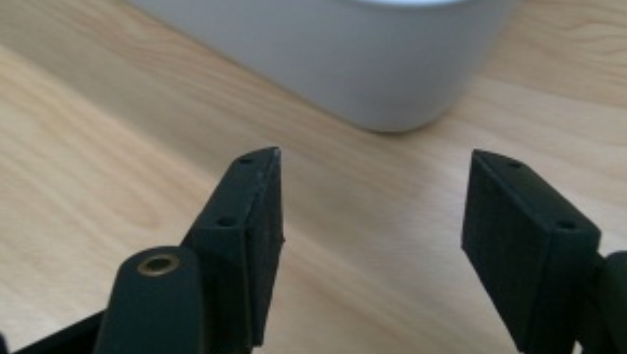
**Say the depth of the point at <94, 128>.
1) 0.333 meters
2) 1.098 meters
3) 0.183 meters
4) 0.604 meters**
3

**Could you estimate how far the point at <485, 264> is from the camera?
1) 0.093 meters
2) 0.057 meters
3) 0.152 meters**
1

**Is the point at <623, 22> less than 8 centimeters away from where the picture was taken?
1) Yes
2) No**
2

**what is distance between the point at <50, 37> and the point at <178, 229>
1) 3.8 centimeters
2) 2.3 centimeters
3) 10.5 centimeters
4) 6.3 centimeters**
3

